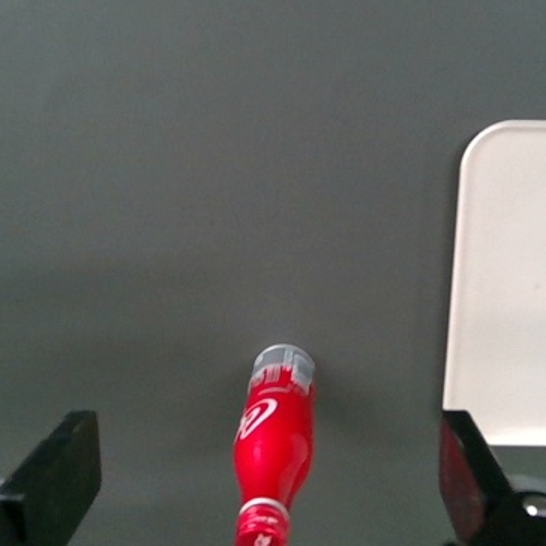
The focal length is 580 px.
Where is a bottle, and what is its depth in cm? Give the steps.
Location: (273, 438)
Edge pixels: (234, 454), (310, 457)
Apparent size = √((310 − 234)² + (457 − 454)²) = 76 px
Actual size ≈ 5.2 cm
Distance from the camera = focal length × actual size ÷ apparent size = 580 × 5.2 ÷ 76 = 39.7 cm
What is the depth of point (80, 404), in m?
0.507
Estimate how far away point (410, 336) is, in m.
0.483
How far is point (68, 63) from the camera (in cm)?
43.3
